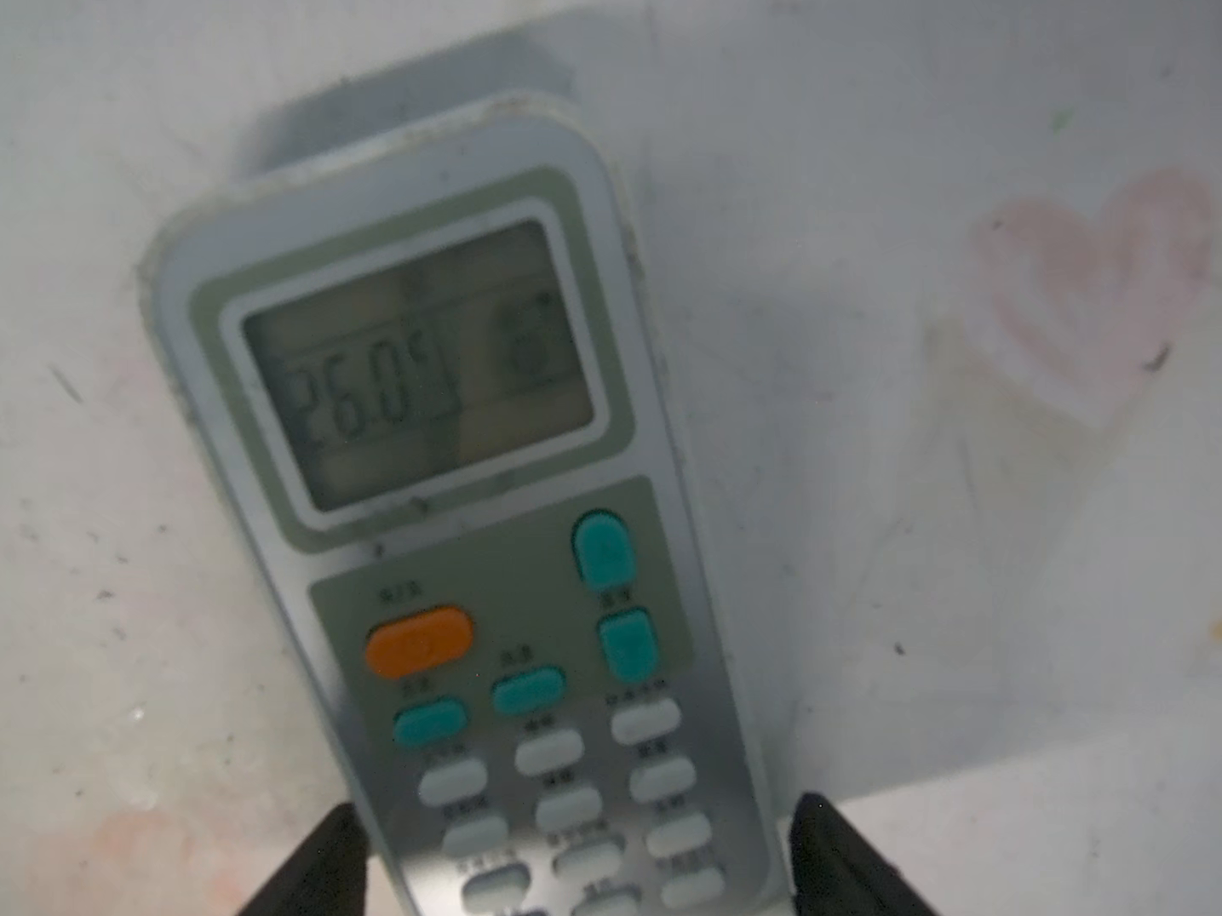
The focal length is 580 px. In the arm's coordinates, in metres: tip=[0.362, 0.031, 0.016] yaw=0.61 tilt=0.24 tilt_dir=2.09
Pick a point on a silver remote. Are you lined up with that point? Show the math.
Silver remote: pixel (446, 512)
Going straight down, the gripper lands at: (563, 830)
Error right in the picture ≈ -0.014 m
Error up in the picture ≈ 0.054 m
Picture right, in the arm's axes = (cos(yaw), sin(yaw)) = (cos(0.61), sin(0.61)) = (0.820, 0.573)
Picture up, in the arm's axes = (-sin(yaw), cos(yaw)) = (-0.573, 0.820)
Move = error right · picture right + error up · picture up = -0.014 · (0.820, 0.573) + 0.054 · (-0.573, 0.820) = (-0.042, 0.036) m
New position = tip + move = (0.362, 0.031) + (-0.042, 0.036) = (0.320, 0.067) m
Length of the move = √((-0.042)² + 0.036²) = 0.055 m
Lined up (within 0.02 m)? 0.055 ≥ 0.02, so no
